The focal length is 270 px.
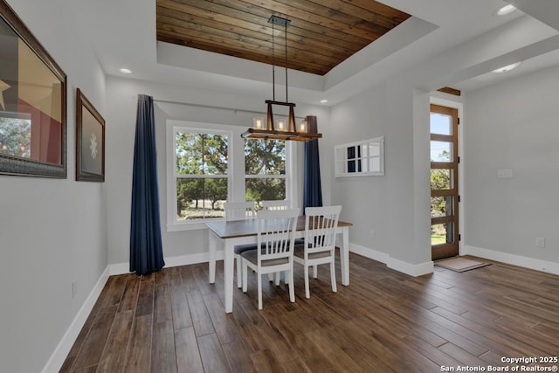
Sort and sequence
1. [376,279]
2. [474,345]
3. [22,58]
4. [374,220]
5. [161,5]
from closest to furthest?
[22,58], [474,345], [161,5], [376,279], [374,220]

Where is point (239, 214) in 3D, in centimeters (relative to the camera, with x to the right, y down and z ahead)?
(-55, 39, 373)

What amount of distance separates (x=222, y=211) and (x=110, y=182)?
1601 millimetres

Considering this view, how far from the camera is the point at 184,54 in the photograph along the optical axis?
3357mm

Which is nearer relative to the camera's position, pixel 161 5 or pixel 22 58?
pixel 22 58

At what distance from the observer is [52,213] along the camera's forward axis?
5.84 feet

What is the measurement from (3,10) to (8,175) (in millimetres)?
743

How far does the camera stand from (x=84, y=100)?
2.45 metres

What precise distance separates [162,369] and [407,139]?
3.49 metres

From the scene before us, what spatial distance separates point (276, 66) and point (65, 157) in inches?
116

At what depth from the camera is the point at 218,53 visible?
3.58 m

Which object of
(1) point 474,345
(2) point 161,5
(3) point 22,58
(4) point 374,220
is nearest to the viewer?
(3) point 22,58

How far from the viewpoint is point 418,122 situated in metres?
3.44

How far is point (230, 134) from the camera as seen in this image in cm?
432

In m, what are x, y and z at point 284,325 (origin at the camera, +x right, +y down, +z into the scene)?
(0.04, 1.20, 2.31)

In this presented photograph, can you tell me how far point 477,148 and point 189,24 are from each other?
4481mm

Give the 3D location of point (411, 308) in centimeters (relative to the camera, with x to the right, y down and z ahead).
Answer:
(127, 117, 256)

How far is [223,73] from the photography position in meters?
3.58

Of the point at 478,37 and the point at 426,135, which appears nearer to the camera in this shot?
the point at 478,37

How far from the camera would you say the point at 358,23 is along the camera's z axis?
2.99 metres

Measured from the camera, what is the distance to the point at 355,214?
4.61m

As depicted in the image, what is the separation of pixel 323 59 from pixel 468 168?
2.93 m

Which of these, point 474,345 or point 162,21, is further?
point 162,21
